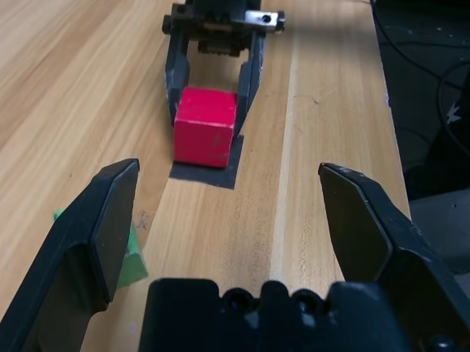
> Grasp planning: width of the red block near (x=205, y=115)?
39 mm
